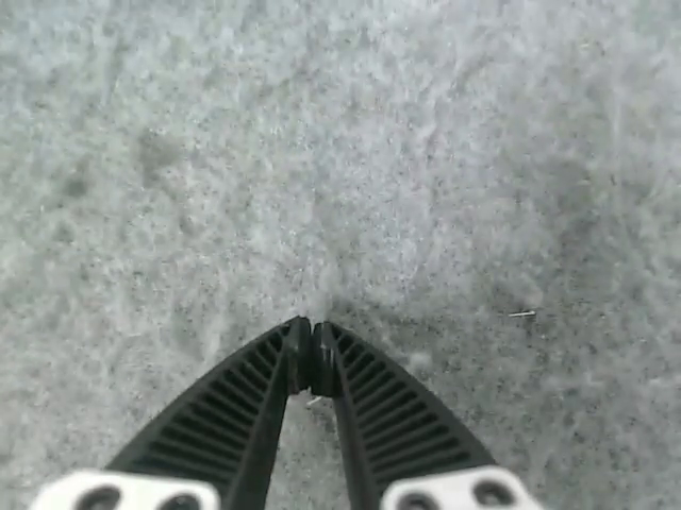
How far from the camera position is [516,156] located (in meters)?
0.145

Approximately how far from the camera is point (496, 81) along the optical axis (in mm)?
147

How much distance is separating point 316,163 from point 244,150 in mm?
21

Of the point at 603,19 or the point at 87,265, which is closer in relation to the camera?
the point at 87,265

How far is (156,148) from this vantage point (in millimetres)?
136

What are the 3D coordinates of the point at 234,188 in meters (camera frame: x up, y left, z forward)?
(0.019, 0.033, 0.137)

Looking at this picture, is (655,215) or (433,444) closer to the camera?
(433,444)

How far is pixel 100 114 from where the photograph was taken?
136mm

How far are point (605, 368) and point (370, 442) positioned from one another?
9.2 centimetres

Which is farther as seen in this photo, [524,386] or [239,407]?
[524,386]

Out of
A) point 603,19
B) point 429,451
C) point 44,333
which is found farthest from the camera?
point 603,19

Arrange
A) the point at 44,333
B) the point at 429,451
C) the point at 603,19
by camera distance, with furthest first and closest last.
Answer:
the point at 603,19 > the point at 44,333 > the point at 429,451

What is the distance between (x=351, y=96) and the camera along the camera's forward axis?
143mm

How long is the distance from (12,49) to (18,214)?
0.048 m

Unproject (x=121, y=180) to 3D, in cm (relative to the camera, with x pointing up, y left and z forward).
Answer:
(2.1, 6.4, 13.4)

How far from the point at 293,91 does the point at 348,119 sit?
0.018 metres

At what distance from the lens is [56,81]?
0.445 feet

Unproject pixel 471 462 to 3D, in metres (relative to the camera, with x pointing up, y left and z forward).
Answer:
(-0.034, -0.020, 0.078)

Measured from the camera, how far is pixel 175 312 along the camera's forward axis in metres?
0.132

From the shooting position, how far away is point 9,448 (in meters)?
0.125

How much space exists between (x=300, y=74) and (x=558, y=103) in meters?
0.079

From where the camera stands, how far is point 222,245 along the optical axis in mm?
135

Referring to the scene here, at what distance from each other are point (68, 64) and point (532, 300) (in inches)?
5.90
